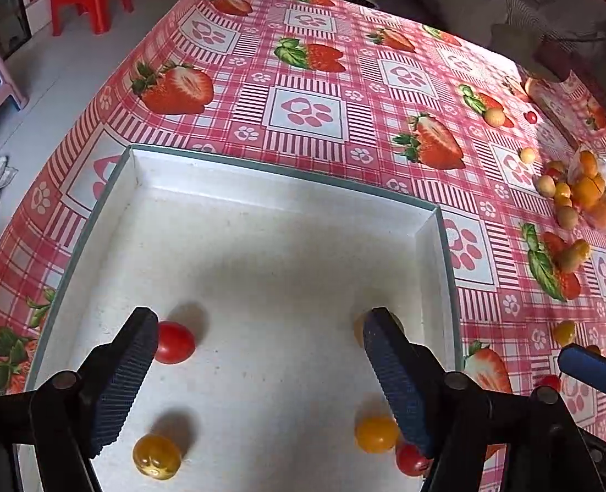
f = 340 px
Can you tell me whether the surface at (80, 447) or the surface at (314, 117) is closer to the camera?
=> surface at (80, 447)
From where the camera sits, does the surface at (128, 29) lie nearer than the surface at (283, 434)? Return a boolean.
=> false
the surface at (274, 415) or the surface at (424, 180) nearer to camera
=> surface at (274, 415)
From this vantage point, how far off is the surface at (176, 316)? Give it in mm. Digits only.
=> 173
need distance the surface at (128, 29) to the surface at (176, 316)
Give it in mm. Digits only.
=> 1866
